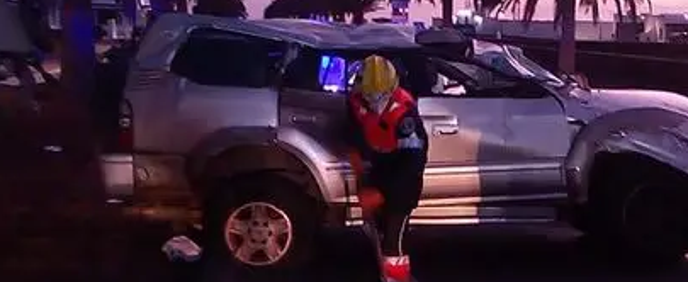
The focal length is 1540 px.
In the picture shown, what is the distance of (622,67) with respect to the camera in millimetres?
41240

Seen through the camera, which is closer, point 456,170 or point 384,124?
point 384,124

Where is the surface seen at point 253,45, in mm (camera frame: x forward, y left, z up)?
(11780, 678, 727)

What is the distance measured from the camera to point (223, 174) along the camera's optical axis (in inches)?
448

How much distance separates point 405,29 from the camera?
13779 millimetres

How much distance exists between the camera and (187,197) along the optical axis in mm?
11540

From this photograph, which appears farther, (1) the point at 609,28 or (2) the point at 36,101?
(1) the point at 609,28

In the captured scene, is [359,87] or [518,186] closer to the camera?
[359,87]

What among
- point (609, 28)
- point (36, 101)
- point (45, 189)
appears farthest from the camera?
point (609, 28)

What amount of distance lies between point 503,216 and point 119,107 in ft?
9.88

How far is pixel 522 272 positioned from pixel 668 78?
27529 millimetres

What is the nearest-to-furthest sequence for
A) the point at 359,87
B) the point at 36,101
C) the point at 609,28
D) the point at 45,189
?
the point at 359,87 < the point at 45,189 < the point at 36,101 < the point at 609,28

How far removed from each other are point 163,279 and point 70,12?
2266 centimetres

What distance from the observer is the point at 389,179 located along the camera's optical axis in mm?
9795

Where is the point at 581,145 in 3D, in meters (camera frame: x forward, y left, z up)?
(11.55, -1.80, -0.03)

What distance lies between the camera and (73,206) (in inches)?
580

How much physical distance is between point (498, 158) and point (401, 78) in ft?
3.14

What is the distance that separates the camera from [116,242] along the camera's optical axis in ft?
40.9

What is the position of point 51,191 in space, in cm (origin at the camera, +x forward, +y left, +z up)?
(1597, 295, -51)

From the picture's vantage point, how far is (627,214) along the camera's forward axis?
450 inches

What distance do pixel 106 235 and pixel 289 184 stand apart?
214 cm

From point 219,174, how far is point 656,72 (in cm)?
2891

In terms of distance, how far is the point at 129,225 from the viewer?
13.4 m
